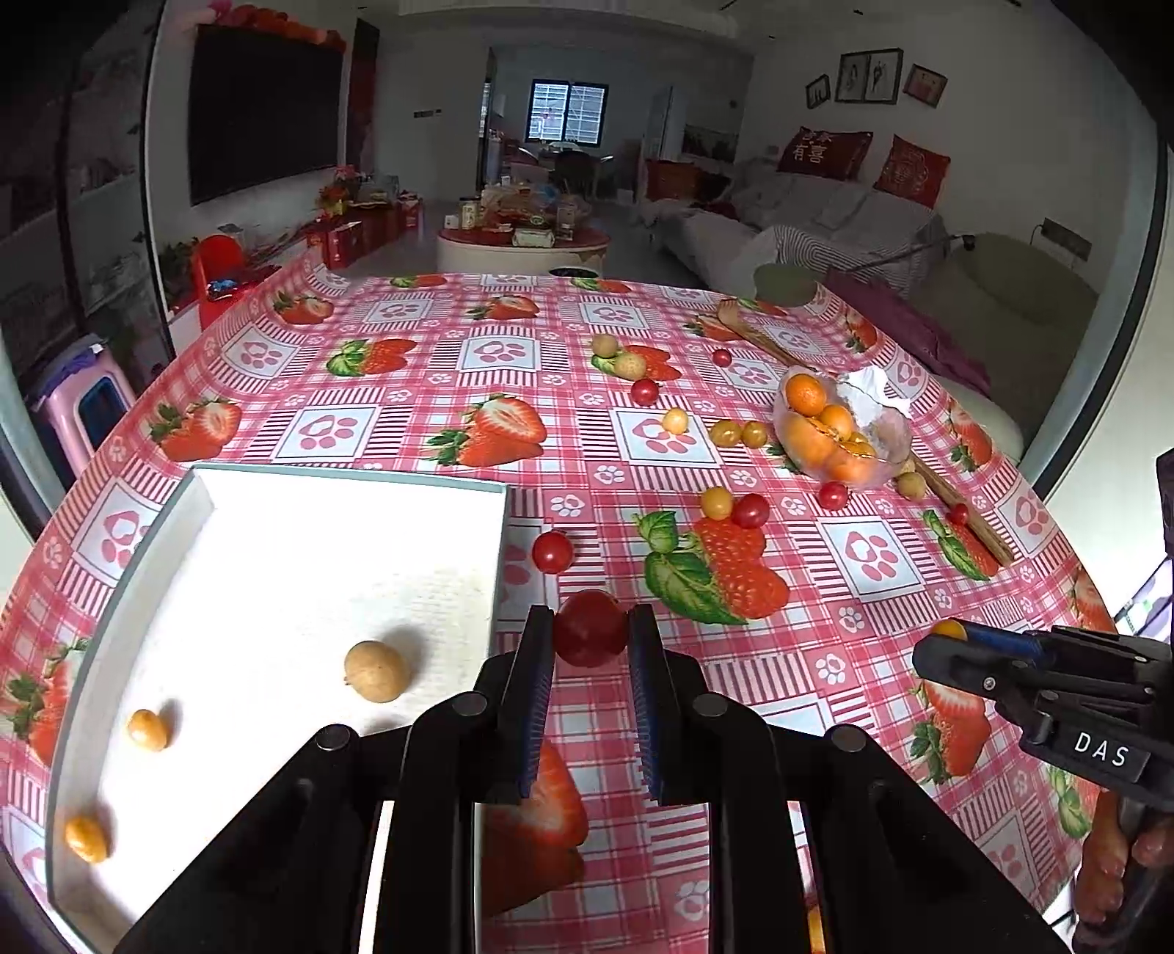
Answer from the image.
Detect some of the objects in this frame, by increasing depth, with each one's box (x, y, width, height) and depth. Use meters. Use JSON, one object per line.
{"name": "yellow cherry tomato", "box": [700, 487, 34, 33], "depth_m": 0.263}
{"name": "clear plastic bowl", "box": [773, 368, 138, 121], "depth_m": 0.290}
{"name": "orange fruit", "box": [779, 415, 59, 56], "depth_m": 0.291}
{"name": "orange fruit", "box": [784, 374, 43, 43], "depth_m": 0.319}
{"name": "yellow cherry tomato", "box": [709, 419, 34, 29], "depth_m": 0.322}
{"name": "yellow cherry tomato", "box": [740, 421, 29, 28], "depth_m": 0.326}
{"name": "yellow cherry tomato", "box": [661, 407, 27, 28], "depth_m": 0.326}
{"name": "orange fruit", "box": [817, 404, 39, 36], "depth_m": 0.336}
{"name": "wooden stick", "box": [717, 299, 298, 268], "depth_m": 0.529}
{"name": "red cushion", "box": [777, 127, 96, 54], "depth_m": 1.720}

